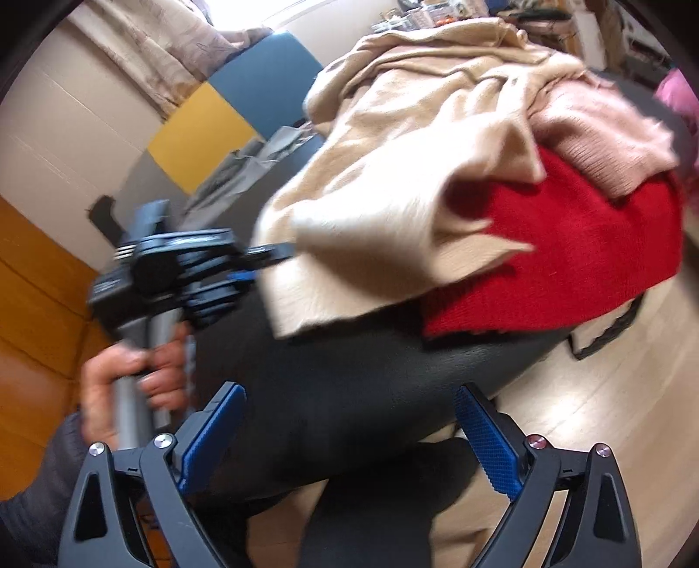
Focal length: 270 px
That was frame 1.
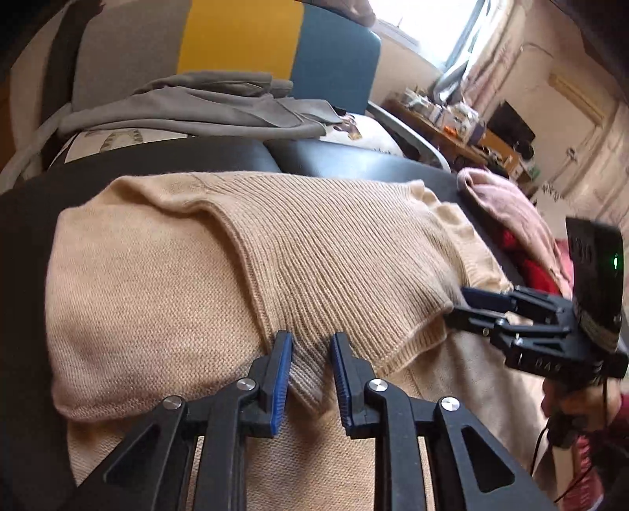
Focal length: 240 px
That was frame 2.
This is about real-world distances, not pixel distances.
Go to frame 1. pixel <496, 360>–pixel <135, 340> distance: 25.5 cm
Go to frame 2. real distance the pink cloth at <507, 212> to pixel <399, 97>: 116.8 cm
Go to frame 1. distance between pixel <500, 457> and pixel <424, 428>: 11.3 cm
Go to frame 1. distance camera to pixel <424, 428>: 17.0 cm
